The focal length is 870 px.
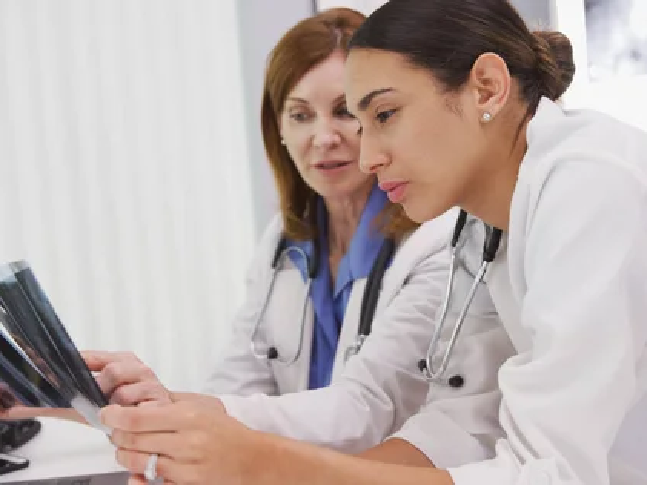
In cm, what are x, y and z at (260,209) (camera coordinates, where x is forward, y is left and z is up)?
(283, 21, 11)

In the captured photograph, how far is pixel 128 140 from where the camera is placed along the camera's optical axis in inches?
110

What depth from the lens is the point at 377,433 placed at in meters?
1.30

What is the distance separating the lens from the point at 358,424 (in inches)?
50.3

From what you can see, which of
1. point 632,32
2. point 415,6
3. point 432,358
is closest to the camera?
point 415,6

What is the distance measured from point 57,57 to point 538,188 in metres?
2.32

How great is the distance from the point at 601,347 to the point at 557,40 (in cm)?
48

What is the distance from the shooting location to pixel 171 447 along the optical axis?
2.51 feet

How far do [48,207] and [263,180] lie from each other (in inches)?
28.1

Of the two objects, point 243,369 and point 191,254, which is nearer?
point 243,369

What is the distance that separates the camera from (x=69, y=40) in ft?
9.17

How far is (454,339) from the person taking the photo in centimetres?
114

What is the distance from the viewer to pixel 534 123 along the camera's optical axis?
900mm

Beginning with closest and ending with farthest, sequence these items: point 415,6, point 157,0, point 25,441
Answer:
point 415,6 → point 25,441 → point 157,0

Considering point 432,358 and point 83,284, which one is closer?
point 432,358

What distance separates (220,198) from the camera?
9.24ft

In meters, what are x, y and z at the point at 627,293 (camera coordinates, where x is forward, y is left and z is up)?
(0.75, -0.26, -0.04)

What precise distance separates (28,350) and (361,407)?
589 mm

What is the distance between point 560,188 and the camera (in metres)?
0.79

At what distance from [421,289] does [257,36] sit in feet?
5.27

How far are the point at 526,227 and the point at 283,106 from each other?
0.85 meters

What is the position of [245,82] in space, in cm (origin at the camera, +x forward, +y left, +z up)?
(279, 25, 52)
